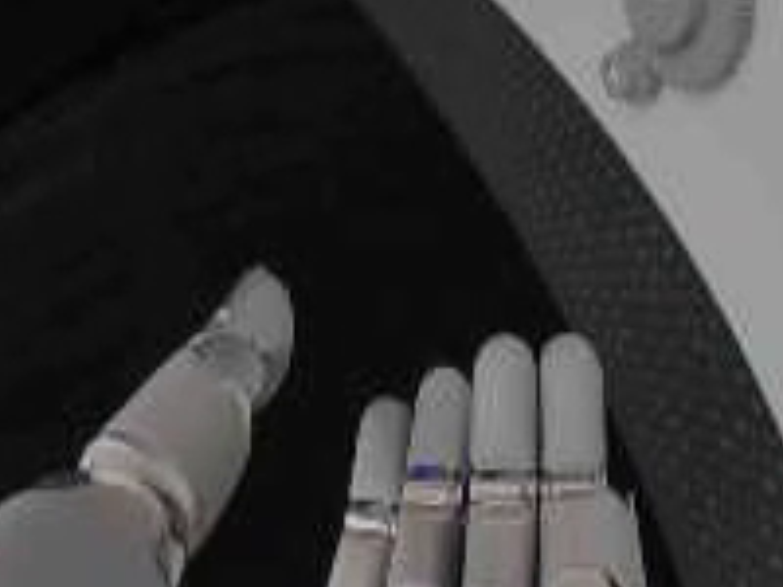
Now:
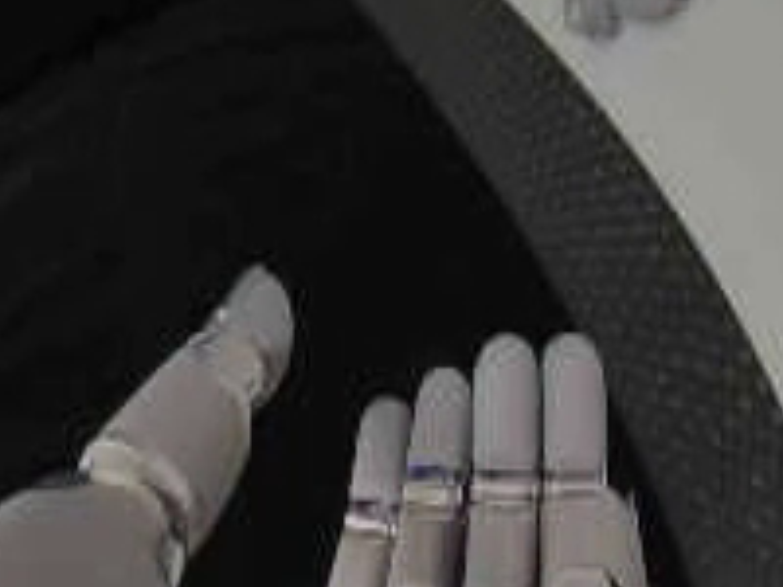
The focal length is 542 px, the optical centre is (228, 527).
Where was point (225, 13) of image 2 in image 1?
[245, 31]
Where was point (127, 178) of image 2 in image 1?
[143, 193]
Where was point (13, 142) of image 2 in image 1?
[31, 152]
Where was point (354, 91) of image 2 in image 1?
[373, 116]
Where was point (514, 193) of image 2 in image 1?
[538, 243]
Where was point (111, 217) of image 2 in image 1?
[127, 232]
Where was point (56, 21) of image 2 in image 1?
[77, 32]
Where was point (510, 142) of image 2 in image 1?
[536, 192]
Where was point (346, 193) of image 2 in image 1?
[363, 219]
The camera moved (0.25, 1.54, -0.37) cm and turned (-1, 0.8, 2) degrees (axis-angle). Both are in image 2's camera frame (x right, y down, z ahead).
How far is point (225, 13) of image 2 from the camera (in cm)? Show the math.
In image 1: (245, 31)
Lens distortion: too large to triangulate
Estimated depth ≈ 109.4 cm
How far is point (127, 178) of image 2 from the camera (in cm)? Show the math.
In image 1: (143, 193)
Lens distortion: too large to triangulate
Estimated depth ≈ 102.0 cm
